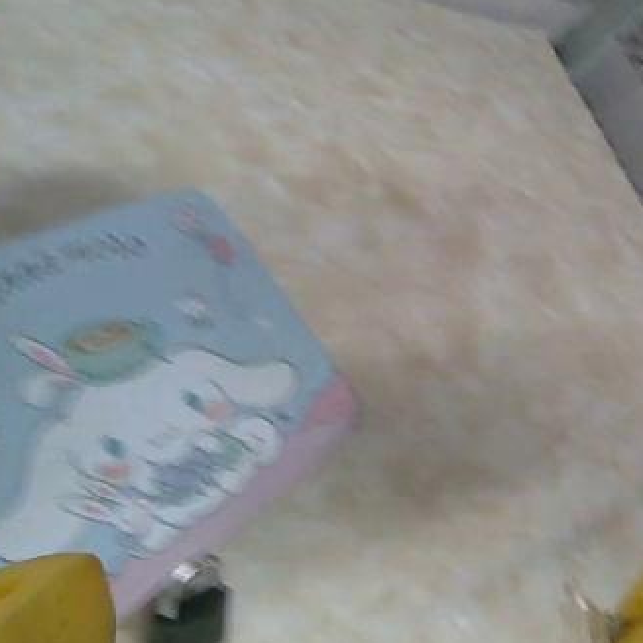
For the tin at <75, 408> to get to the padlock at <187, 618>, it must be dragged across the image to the right.
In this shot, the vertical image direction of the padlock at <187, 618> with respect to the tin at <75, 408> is down.
